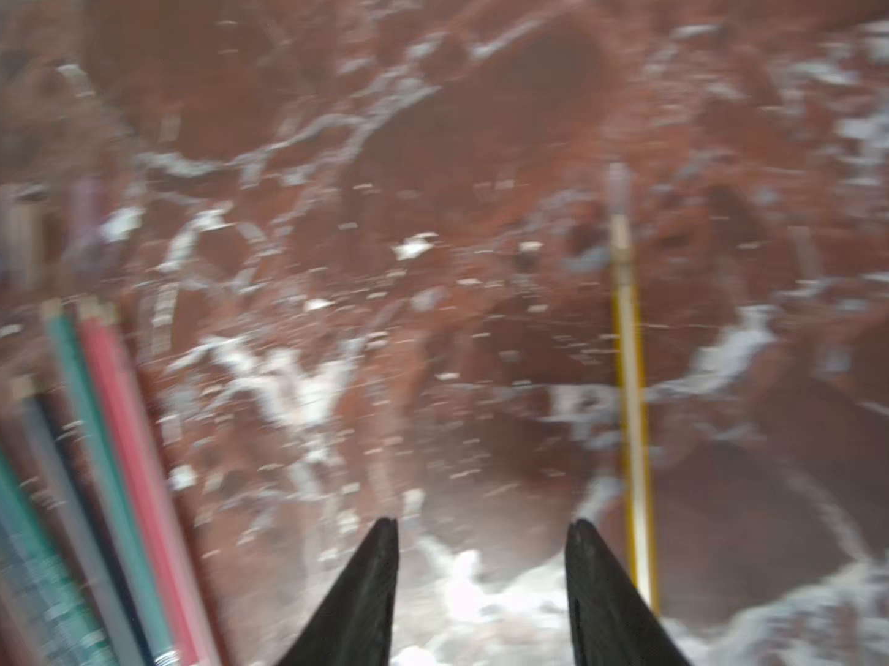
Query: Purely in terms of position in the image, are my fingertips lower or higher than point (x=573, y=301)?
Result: The fingertips are lower in the image.
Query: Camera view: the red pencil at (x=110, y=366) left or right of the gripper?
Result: Left, judging by the image.
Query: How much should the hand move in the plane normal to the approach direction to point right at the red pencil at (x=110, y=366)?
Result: It's 180 millimeters left and 28 millimeters down.
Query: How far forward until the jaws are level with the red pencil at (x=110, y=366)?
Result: Close to 102 millimeters.
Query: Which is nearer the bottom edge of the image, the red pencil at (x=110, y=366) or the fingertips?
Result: The fingertips are closer to the bottom edge than the red pencil at (x=110, y=366).
